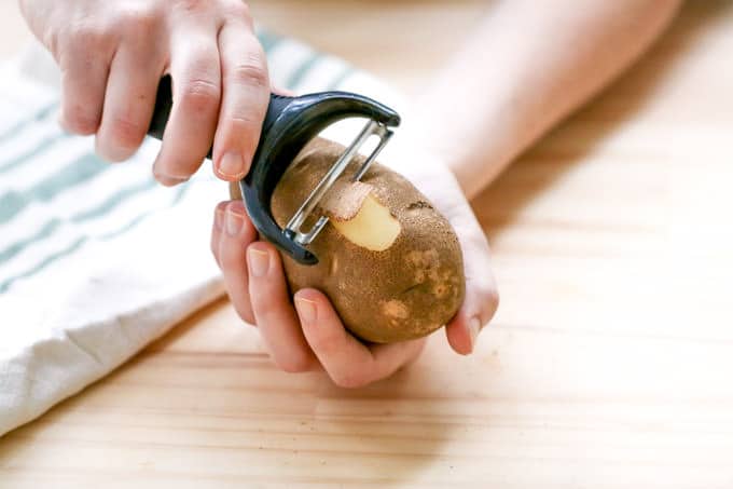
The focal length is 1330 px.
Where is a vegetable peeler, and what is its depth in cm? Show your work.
Position in the image: (286, 147)
Opposite edges: (150, 134), (398, 123)
Apparent size = sqrt((398 - 150)^2 + (134 - 123)^2) = 248 px
Physical size ≈ 9.7 cm
Distance = focal length * physical size / apparent size = 1330 * 9.7 / 248 = 52.0 cm
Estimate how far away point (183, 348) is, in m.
0.611
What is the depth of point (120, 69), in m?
0.551
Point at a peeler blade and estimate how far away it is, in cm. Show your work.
Position in the image: (332, 178)
Opposite edges: (290, 239), (382, 123)
Apparent size = sqrt((382 - 290)^2 + (239 - 123)^2) = 148 px
Physical size ≈ 5.8 cm
Distance = focal length * physical size / apparent size = 1330 * 5.8 / 148 = 52.1 cm
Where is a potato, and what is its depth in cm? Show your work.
Position in the image: (373, 249)
Opposite edges: (295, 161), (442, 325)
Apparent size = sqrt((442 - 295)^2 + (325 - 161)^2) = 220 px
Physical size ≈ 8.7 cm
Distance = focal length * physical size / apparent size = 1330 * 8.7 / 220 = 52.6 cm
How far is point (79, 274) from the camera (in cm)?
61.6
